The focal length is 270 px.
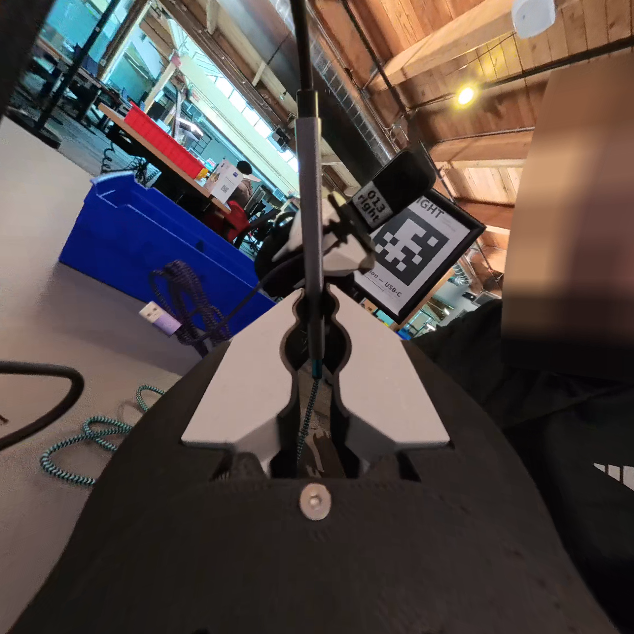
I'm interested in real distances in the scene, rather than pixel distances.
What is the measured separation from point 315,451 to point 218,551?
1.490 ft

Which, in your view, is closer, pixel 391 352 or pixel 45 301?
pixel 391 352

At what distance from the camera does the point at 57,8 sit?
4.026 m

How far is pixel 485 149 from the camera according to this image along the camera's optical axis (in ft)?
10.538

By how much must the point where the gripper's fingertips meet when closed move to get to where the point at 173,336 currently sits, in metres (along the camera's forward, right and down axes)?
(0.190, -0.185, 0.041)

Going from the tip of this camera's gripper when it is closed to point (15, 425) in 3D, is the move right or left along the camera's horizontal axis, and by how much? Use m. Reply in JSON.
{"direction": "left", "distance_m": 0.182}

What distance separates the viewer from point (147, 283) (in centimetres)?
34.5

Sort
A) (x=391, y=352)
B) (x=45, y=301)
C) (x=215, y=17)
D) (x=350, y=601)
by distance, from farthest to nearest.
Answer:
(x=215, y=17) → (x=45, y=301) → (x=391, y=352) → (x=350, y=601)

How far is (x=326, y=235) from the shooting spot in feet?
0.850

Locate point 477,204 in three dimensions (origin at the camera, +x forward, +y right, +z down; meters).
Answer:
(4.421, 2.675, -1.869)

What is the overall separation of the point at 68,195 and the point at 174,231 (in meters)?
0.170

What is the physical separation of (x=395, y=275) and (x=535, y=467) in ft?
1.569

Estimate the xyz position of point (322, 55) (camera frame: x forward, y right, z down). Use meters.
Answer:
(3.107, 0.060, -3.049)

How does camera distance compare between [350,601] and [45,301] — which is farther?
[45,301]

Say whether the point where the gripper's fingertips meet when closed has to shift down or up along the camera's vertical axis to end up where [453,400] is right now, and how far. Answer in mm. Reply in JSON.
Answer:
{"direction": "down", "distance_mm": 38}

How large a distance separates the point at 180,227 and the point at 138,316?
0.243 m

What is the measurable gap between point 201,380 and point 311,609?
58mm

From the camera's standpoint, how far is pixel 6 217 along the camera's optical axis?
0.983ft

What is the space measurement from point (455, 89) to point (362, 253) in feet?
13.799

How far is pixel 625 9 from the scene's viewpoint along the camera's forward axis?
5.757ft

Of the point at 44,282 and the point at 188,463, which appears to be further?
the point at 44,282

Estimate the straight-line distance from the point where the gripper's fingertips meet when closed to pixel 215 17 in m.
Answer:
7.180

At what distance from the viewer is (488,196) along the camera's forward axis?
4.158 metres

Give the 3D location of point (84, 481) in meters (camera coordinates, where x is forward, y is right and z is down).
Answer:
(0.160, -0.140, 0.099)

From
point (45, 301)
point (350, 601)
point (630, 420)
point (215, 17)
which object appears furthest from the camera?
point (215, 17)

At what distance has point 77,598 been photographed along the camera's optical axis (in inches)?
1.53

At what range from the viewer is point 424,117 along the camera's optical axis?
3.806 m
